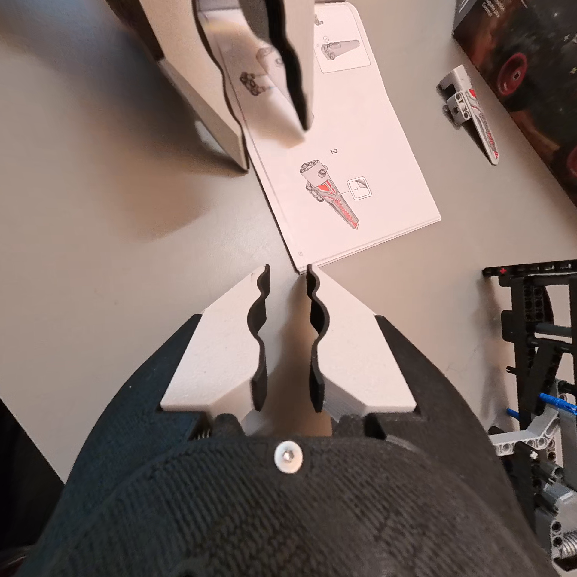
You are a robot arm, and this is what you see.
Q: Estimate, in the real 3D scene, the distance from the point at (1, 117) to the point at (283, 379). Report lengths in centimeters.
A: Roughly 21.8 centimeters.
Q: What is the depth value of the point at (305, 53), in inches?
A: 5.2 inches, roughly.
